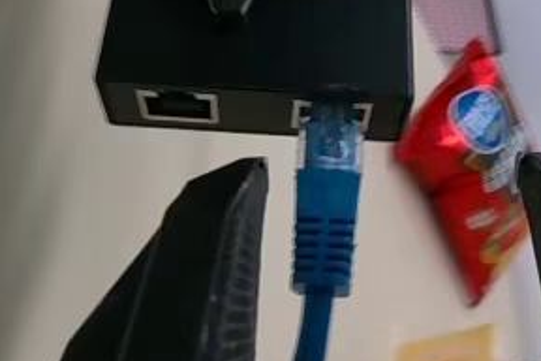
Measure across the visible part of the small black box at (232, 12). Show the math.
Real size ≈ 5.4 cm
Edge pixels: (111, 6), (410, 23)
Size in pixels = √((410 - 111)² + (23 - 6)²) = 299 px
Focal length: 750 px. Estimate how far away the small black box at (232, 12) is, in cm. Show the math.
Depth = focal length · real size / size in pixels = 750 · 5.4 / 299 = 13.5 cm
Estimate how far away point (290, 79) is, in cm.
12.9
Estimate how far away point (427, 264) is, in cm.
55.8
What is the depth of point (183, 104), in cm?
13.2
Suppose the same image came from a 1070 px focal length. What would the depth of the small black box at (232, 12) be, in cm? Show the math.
Depth = focal length · real size / size in pixels = 1070 · 5.4 / 299 = 19.3 cm
